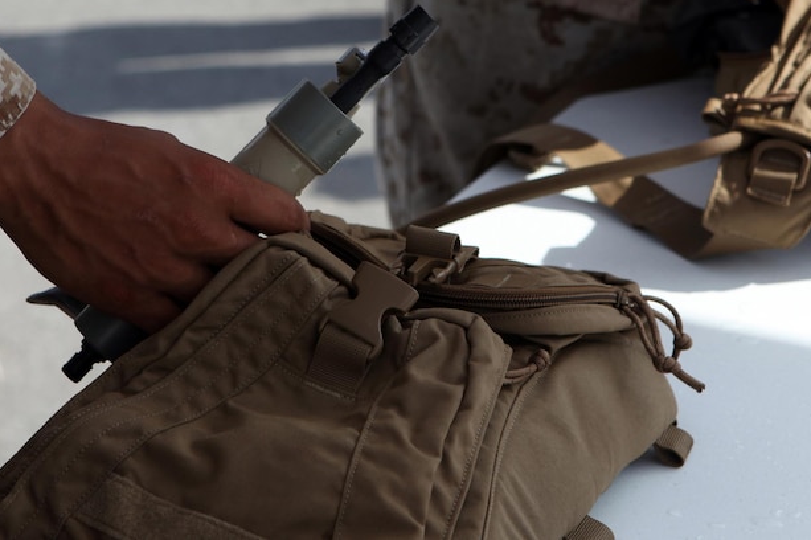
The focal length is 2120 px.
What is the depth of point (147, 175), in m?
1.005
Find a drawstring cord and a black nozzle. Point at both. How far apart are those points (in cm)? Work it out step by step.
Drawstring cord: at (656, 336), depth: about 102.4 cm
Black nozzle: at (385, 57), depth: about 107.7 cm
Offset in the image plane: about 19.0 cm
Depth offset = 107.7 - 102.4 = 5.3 cm
Straight-line distance = sqrt(offset in the image plane^2 + depth offset^2) = sqrt(19.0^2 + 5.3^2) = 19.7 cm
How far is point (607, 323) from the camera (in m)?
1.006
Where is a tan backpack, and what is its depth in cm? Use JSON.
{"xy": [355, 405], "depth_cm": 95.7}
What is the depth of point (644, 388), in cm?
101.0
